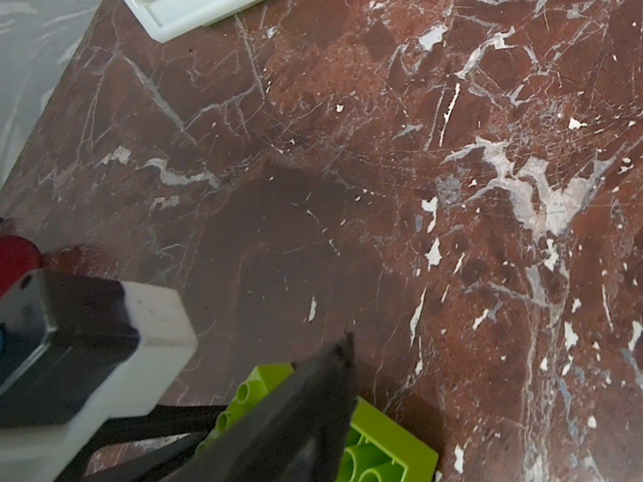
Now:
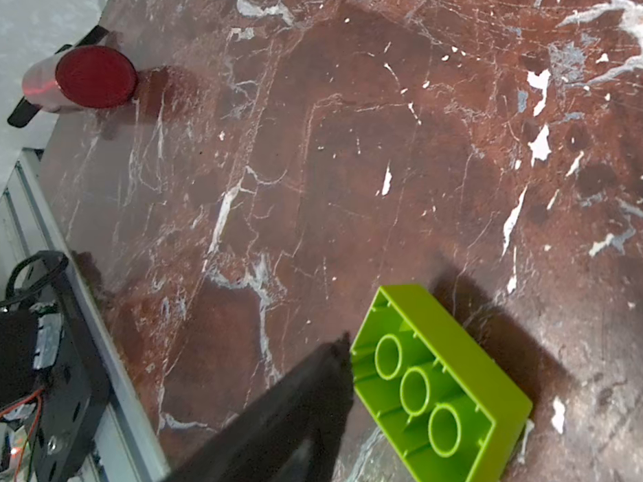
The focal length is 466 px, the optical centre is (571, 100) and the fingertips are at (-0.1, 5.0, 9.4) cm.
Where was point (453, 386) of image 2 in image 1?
[375, 454]
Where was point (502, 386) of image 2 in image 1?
[414, 444]
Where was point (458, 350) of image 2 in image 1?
[378, 426]
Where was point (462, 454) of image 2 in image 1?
out of view
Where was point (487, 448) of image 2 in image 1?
out of view
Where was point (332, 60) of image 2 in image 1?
[259, 213]
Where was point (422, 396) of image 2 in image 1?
[350, 471]
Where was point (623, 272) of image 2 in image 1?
[496, 335]
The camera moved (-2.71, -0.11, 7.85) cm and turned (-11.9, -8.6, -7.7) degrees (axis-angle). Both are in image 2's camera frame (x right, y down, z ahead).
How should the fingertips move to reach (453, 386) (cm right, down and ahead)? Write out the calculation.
Match in image 1: (375, 454)
Lens distortion: small
With the camera's turn undone = (375, 454) rotated by (11.9, 8.6, 7.7) degrees = (438, 288)
Disparity in y = 288 - 386 = -98 px
Pixels from centre = 288 - 100 = 188 px
Depth = (focal length * move down - pixels from centre * move ahead) / disparity = (466 * (-0.11) - 188 * 7.85) / (-98) = (-51.26 - 1475.8) / (-98) = -1527.06 / (-98) = 15.6 cm
Right of the camera ≈ -3.9 cm
Down from the camera ≈ 9.0 cm
Offset = (right, down, depth) - fingertips = (-3.9, 9.0, 15.6) - (-0.1, 5.0, 9.4) = (-3.8, 4.0, 6.2) cm
Between the fingers? no
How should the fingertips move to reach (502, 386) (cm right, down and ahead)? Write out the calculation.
Match in image 1: (414, 444)
Lens distortion: small
With the camera's turn undone = (414, 444) rotated by (11.9, 8.6, 7.7) degrees = (470, 287)
Disparity in y = 287 - 386 = -99 px
Pixels from centre = 287 - 100 = 187 px
Depth = (focal length * move down - pixels from centre * move ahead) / disparity = (466 * (-0.11) - 187 * 7.85) / (-99) = (-51.26 - 1467.95) / (-99) = -1519.21 / (-99) = 15.3 cm
Right of the camera ≈ -2.3 cm
Down from the camera ≈ 8.7 cm
Offset = (right, down, depth) - fingertips = (-2.3, 8.7, 15.3) - (-0.1, 5.0, 9.4) = (-2.2, 3.7, 5.9) cm
Between the fingers? no
